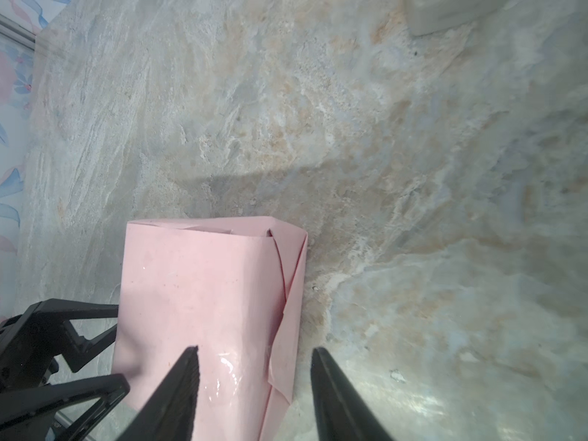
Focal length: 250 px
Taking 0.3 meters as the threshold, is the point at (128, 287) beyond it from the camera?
nope
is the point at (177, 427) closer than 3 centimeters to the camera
nope
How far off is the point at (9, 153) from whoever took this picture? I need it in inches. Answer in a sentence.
The camera is separated from the point at (9, 153) by 19 inches.
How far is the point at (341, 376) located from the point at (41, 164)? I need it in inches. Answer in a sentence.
Going straight from the point at (341, 376) to the point at (41, 164) covers 26 inches.
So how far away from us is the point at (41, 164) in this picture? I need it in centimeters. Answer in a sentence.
Relative to the camera, the point at (41, 164) sits at a depth of 43 centimeters.
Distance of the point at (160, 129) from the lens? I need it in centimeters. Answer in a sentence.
The point at (160, 129) lies at roughly 30 centimeters from the camera.
